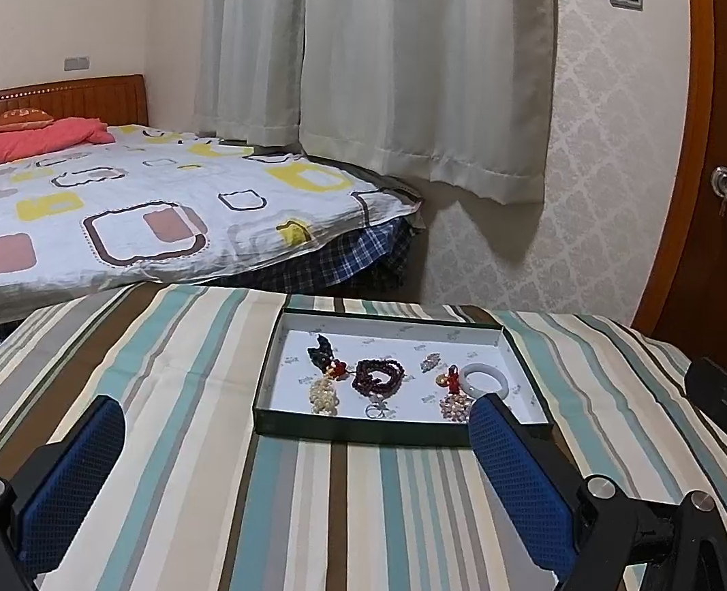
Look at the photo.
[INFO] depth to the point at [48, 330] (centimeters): 48.4
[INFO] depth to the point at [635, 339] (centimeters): 68.2
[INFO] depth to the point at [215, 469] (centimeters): 35.4
